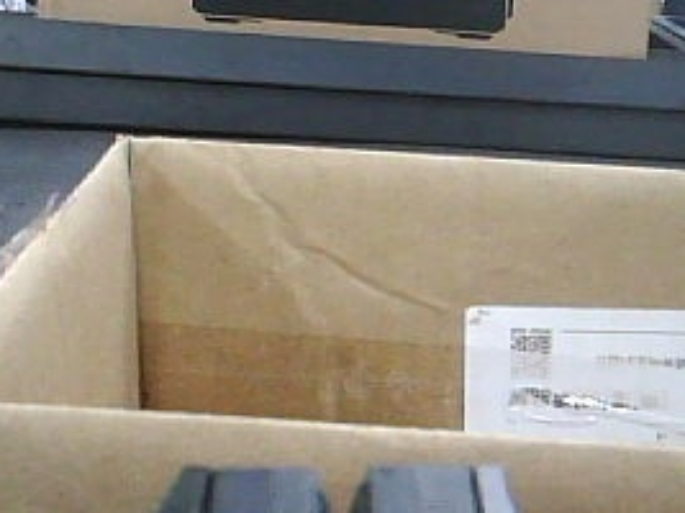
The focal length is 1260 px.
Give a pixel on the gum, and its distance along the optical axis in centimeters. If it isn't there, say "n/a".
n/a
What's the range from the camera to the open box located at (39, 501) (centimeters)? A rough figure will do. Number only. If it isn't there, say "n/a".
21
